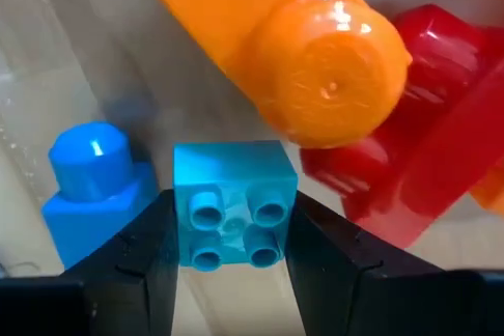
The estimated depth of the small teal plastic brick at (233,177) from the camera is 4 inches.
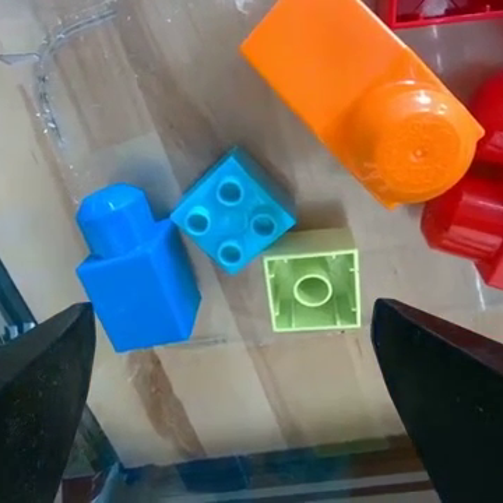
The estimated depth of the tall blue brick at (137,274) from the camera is 6 inches.
